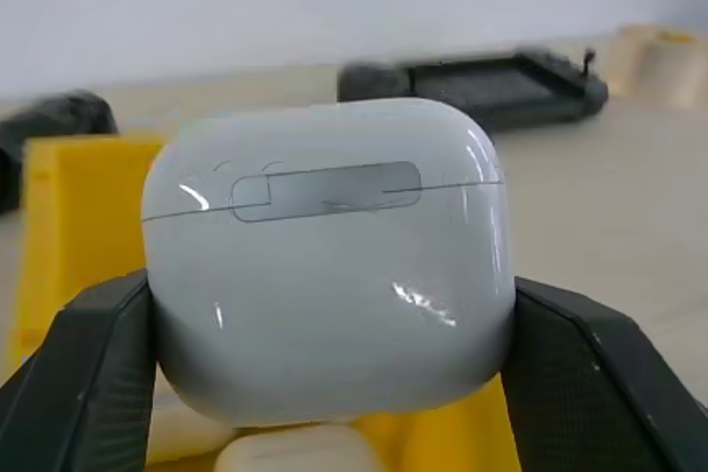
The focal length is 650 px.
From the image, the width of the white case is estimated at 0.051 m.
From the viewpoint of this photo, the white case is 0.090 m away.
